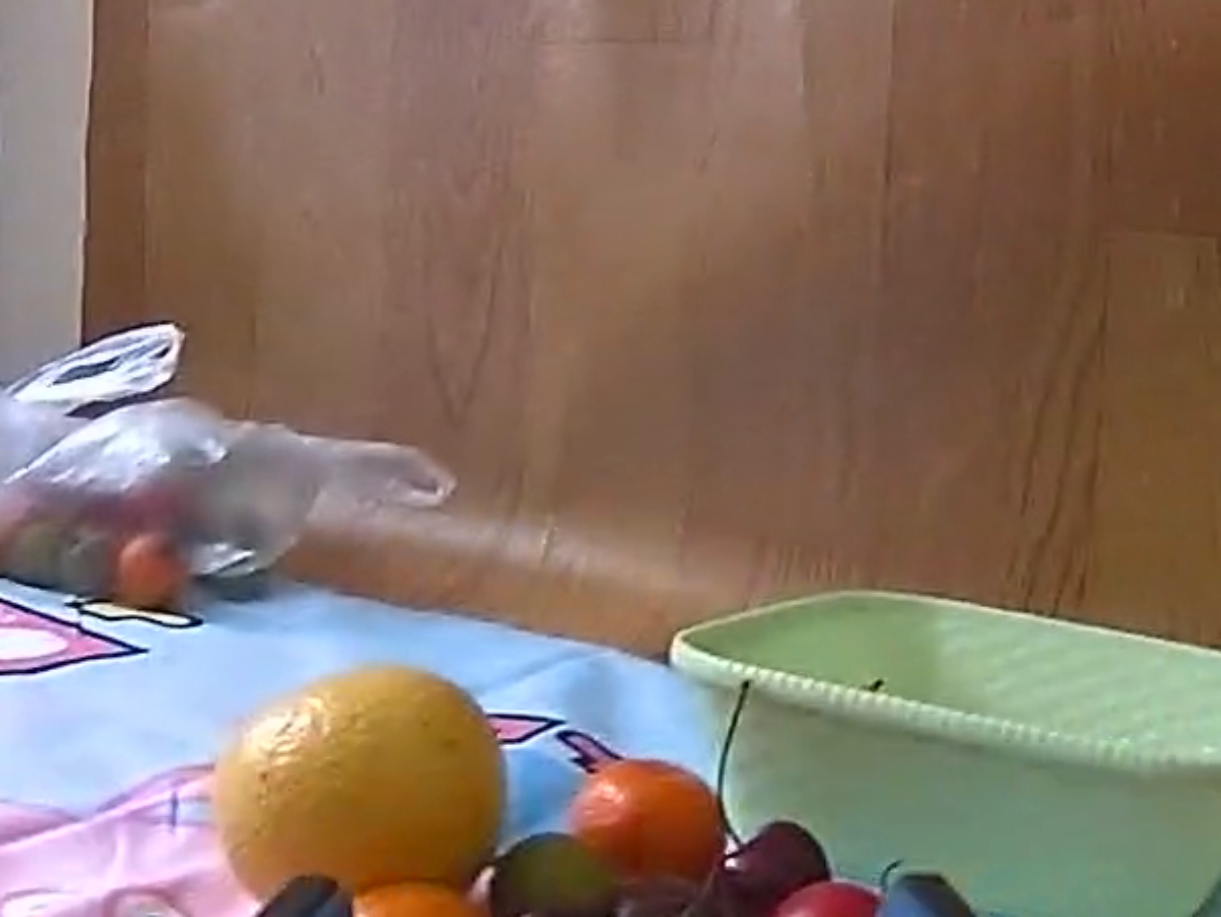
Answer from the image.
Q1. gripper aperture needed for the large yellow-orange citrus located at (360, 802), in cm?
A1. 6.4

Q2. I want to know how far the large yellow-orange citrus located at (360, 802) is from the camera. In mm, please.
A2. 310

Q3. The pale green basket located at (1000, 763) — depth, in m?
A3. 0.358

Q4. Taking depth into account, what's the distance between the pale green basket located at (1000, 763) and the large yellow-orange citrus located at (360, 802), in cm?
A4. 15.5

